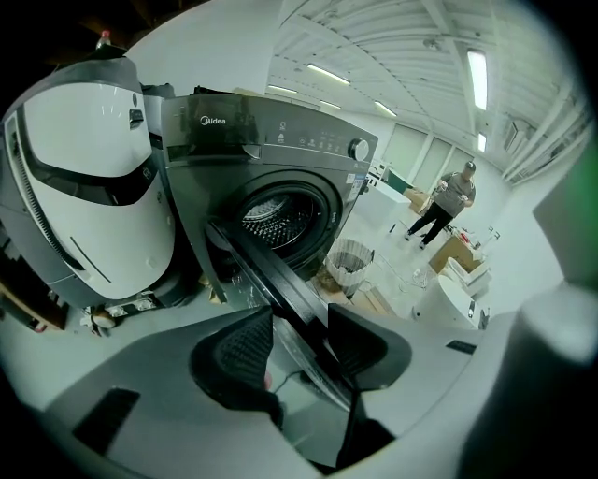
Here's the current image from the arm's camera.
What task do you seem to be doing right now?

I seem to be opening or closing the door of a washing machine with my gripper.

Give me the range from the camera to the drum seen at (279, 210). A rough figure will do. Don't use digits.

ninety-four centimetres

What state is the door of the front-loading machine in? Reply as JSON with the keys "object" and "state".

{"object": "machine door", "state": "open"}

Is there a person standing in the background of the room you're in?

Yes, someone is standing in the background on the right.

